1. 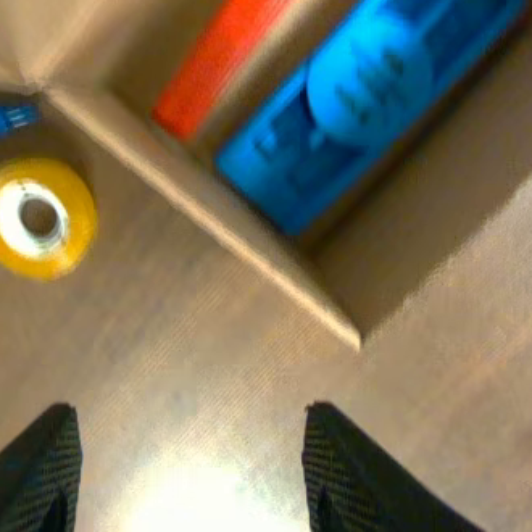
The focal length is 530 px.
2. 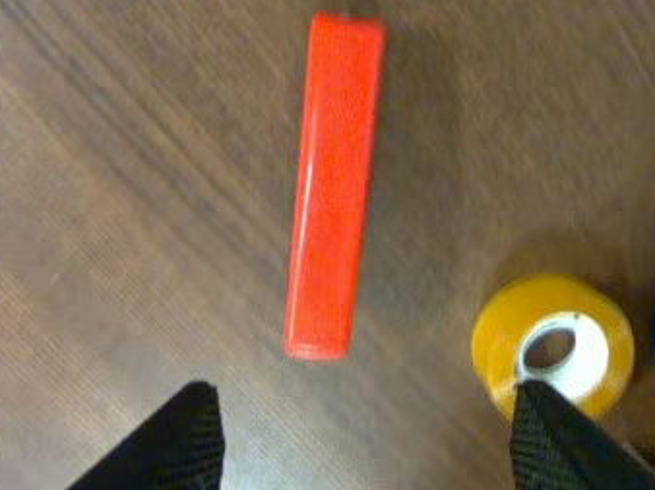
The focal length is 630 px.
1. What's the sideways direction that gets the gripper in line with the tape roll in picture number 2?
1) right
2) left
1)
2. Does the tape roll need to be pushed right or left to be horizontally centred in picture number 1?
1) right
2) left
1)
